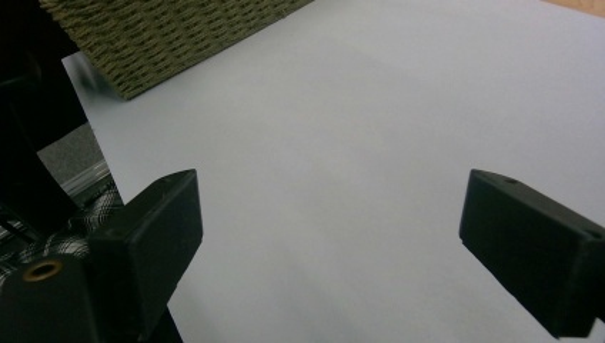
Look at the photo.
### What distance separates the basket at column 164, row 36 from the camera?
35.9 cm

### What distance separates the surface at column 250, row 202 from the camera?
26.8 cm

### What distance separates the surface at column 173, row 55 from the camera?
37.4 cm

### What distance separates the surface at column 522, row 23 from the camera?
34.3 cm

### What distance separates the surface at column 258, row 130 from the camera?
31.5 cm

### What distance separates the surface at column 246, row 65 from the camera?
38.1 cm

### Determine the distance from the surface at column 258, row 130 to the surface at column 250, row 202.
8.2 cm

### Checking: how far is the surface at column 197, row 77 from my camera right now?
38.1 cm

